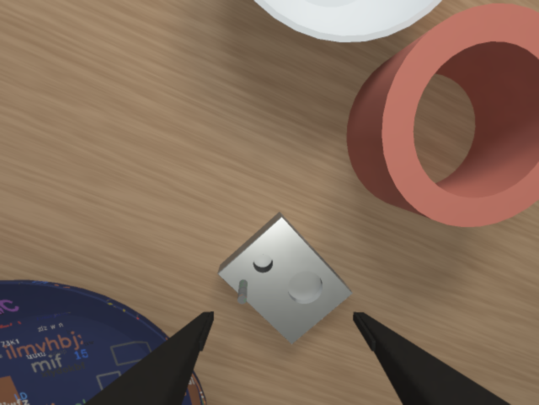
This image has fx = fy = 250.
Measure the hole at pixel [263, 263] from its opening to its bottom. Around 0.009 m
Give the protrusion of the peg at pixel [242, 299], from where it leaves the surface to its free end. Around 0.020 m
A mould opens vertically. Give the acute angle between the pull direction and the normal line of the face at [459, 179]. Around 90°
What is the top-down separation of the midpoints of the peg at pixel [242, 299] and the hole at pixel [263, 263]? Around 0.019 m
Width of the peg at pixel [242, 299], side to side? Around 0.006 m
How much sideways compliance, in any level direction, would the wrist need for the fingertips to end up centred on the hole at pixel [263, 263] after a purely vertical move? Around 0.014 m
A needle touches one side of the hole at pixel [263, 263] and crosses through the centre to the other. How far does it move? Around 0.013 m
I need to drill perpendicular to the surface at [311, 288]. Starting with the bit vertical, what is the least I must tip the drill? Around 0°
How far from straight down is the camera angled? Around 11°
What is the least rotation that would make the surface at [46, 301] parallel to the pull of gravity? Around 67°
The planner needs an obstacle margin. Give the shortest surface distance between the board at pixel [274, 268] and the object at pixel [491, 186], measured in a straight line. Around 0.056 m
